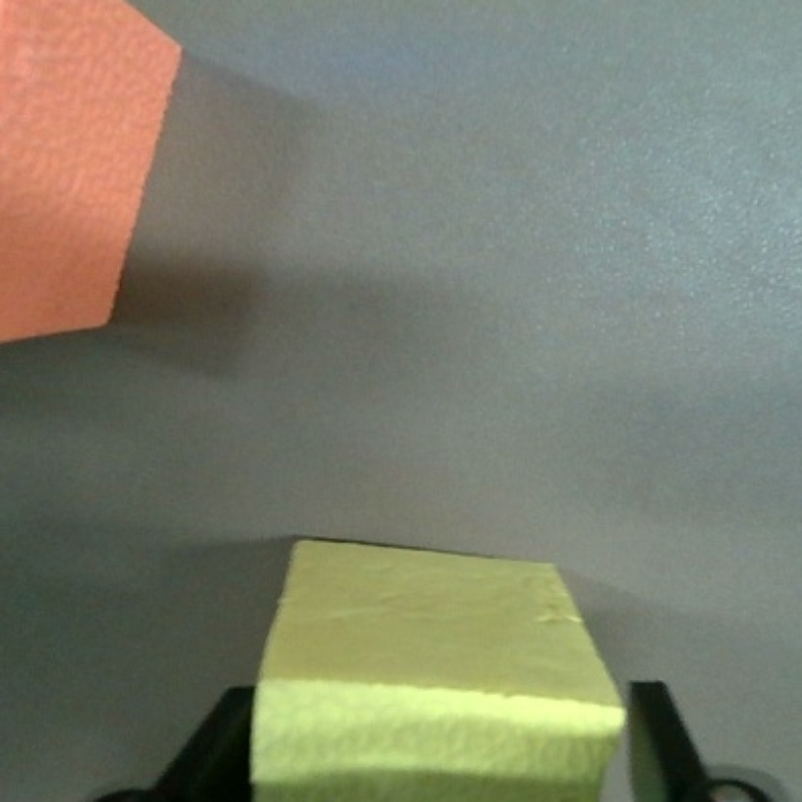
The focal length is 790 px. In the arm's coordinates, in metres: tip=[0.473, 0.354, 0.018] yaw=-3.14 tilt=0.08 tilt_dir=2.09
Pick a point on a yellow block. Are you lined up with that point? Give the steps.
Yellow block: pixel (436, 715)
Going straight down, the gripper lands at: (449, 709)
Offset right in the image ≈ -0.001 m
Offset up in the image ≈ 0.025 m
Image right, in the arm's axes = (cos(yaw), sin(yaw)) = (cos(-3.14), sin(-3.14)) = (-1.000, -0.002)
Image up, in the arm's axes = (-sin(yaw), cos(yaw)) = (0.002, -1.000)
Move = offset right × image right + offset up × image up = -0.001 × (-1.000, -0.002) + 0.025 × (0.002, -1.000) = (0.001, -0.025) m
New position = tip + move = (0.473, 0.354) + (0.001, -0.025) = (0.474, 0.329) m
Length of the move = √(0.001² + (-0.025)²) = 0.025 m
Lined up (within 0.02 m)? 0.025 ≥ 0.02, so no
